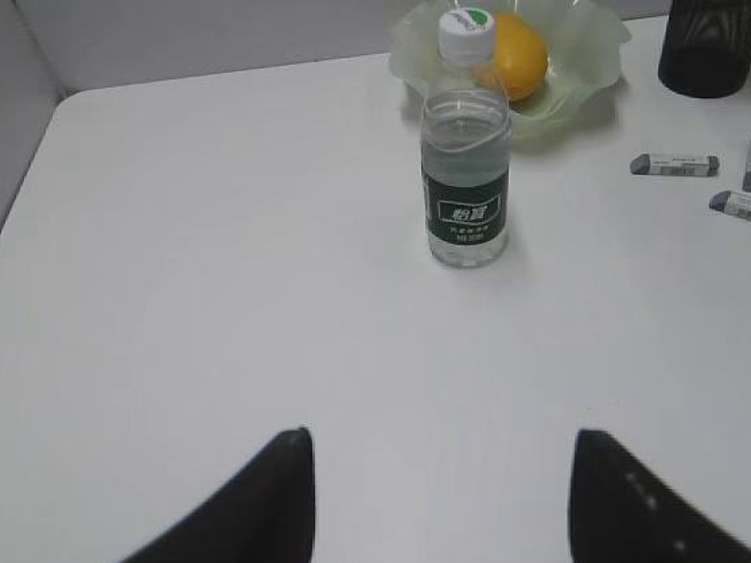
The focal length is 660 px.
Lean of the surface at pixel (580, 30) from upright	26 deg
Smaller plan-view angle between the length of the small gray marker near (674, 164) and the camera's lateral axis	11 deg
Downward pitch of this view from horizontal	46 deg
